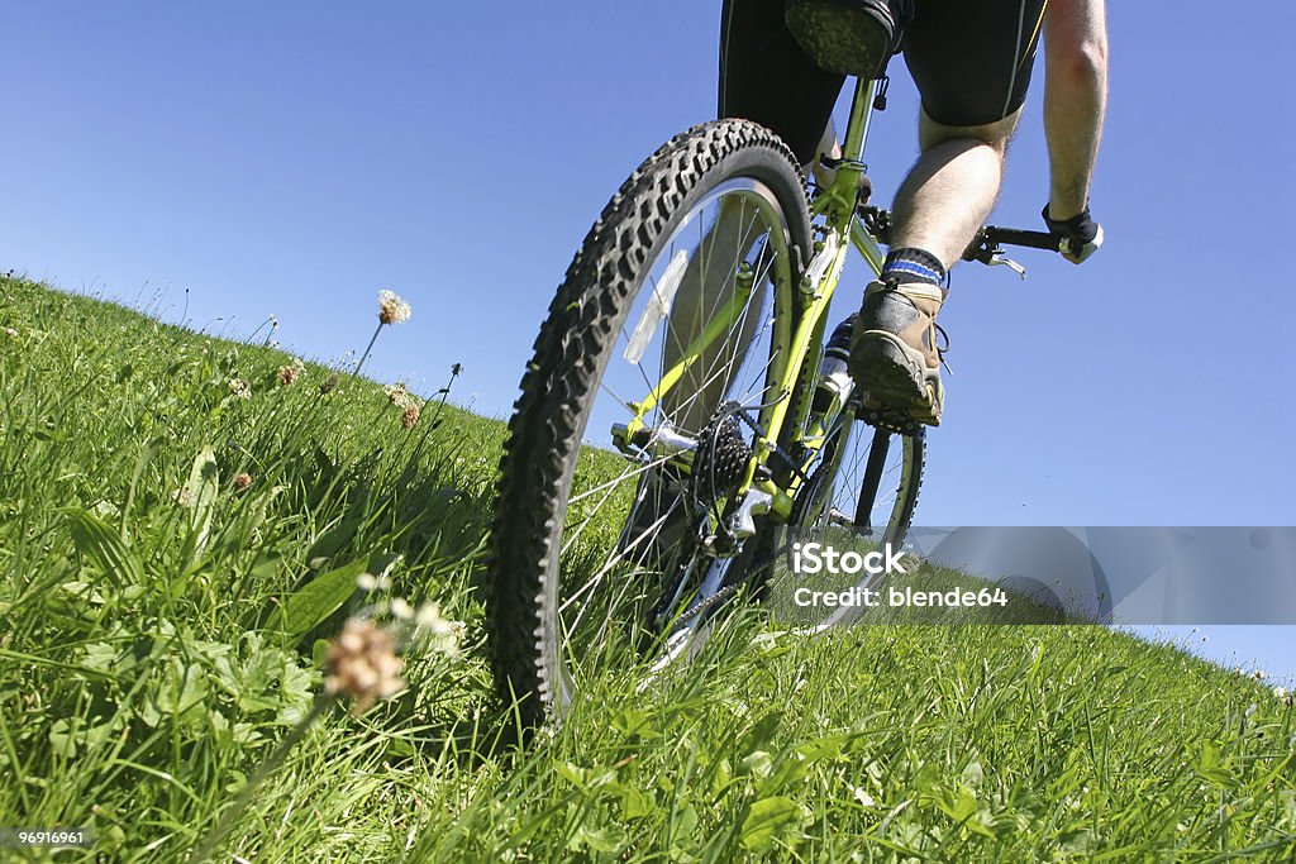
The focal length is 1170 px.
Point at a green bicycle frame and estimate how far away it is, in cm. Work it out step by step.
Location: (803, 297)
Opposite edges: (741, 491), (876, 84)
Span in pixels = √((876 - 741)² + (491 - 84)²) = 429 px
Real span ≈ 57.7 cm
Depth = focal length × real span / span in pixels = 1170 × 57.7 / 429 = 157.4 cm
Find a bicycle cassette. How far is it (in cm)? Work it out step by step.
Location: (719, 456)
Opposite edges: (709, 502), (733, 402)
Span in pixels = √((733 - 709)² + (502 - 402)²) = 103 px
Real span ≈ 12.5 cm
Depth = focal length × real span / span in pixels = 1170 × 12.5 / 103 = 142.0 cm
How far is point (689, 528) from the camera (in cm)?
143.6
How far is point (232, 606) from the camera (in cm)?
103.4
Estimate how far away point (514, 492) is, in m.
1.057
